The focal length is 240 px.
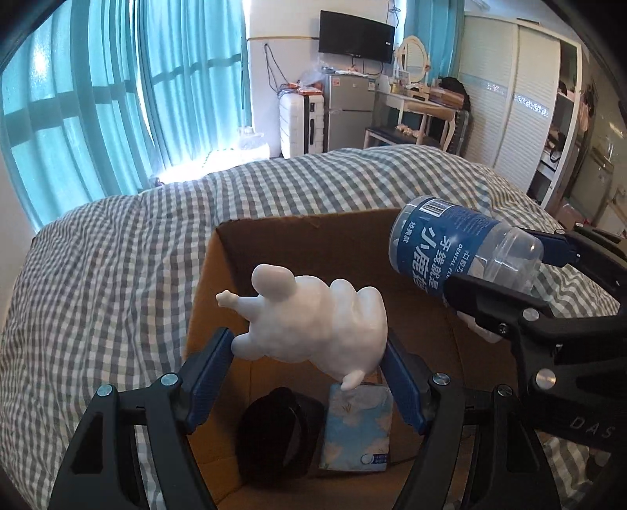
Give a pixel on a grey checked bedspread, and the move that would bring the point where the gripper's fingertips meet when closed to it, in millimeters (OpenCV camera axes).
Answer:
(109, 275), offset (-269, -26, 123)

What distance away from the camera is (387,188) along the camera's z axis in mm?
308

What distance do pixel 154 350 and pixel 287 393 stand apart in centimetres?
14.5

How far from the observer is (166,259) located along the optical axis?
26.9 cm

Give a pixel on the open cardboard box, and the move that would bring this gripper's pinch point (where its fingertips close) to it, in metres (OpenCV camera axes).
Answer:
[298,235], offset (-0.004, -0.059, 0.046)

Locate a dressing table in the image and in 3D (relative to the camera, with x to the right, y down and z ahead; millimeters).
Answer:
(423, 105), at (721, -984, 1081)

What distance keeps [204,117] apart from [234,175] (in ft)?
6.177

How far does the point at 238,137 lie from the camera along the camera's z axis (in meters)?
1.495

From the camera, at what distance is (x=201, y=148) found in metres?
1.869

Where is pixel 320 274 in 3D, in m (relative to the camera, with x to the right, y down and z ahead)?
(0.015, 0.005, 0.213)

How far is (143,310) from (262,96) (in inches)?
82.35

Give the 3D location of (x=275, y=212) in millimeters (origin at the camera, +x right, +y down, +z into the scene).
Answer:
(-38, -74, 309)

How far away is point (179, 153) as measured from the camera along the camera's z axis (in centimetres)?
181.3

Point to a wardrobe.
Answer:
(520,97)

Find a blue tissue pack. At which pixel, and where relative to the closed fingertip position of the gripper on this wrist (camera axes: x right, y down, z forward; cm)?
(356, 428), offset (3.9, 8.5, 1.9)

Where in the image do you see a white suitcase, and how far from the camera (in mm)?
(301, 122), 1542 mm

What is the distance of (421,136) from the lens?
1.177 metres

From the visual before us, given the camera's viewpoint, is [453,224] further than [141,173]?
No

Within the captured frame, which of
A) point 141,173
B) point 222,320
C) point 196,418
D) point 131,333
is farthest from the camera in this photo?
point 141,173

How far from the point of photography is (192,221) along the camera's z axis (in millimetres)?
320

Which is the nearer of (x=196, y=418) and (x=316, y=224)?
(x=196, y=418)

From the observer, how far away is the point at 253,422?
140 millimetres

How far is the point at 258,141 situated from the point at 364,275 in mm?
1536
